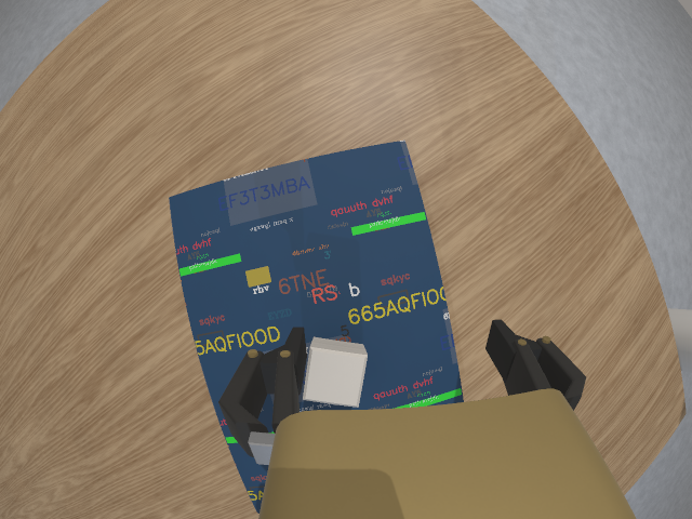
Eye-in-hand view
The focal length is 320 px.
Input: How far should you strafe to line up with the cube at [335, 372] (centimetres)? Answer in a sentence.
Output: The sideways correction needed to align the end effector with the cube at [335, 372] is 3.4 cm left.
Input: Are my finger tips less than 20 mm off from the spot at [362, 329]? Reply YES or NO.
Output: NO.
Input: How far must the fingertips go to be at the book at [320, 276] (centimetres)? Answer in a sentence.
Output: Measured from the fingertips, the book at [320, 276] is 6.2 cm away.
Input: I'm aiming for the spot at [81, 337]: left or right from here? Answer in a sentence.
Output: Relative to my fingers, the spot at [81, 337] is on my left.
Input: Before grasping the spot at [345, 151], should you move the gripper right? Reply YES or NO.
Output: NO.
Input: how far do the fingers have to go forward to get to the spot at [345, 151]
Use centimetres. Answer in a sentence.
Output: Measured along the approach axis, the fingertips are short of the spot at [345, 151] by 7.3 cm.
